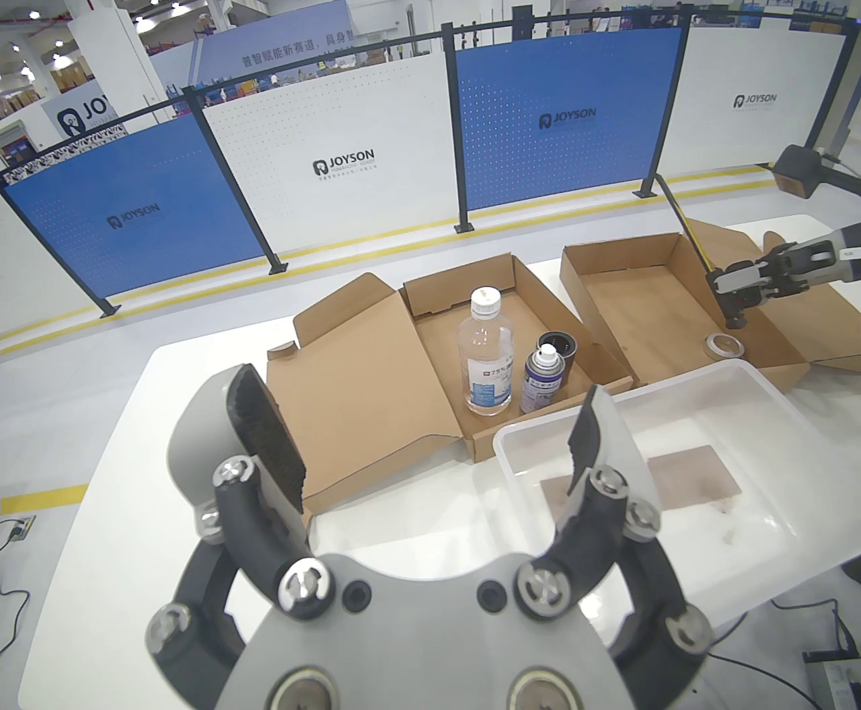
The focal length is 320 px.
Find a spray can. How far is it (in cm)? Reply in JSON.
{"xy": [545, 366], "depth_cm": 36.2}
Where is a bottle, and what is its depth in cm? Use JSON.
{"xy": [485, 336], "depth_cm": 34.9}
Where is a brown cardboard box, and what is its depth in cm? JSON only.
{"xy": [368, 392], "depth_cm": 45.2}
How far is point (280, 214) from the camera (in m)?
2.24
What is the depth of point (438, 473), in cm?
40.6
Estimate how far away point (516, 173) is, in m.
2.26
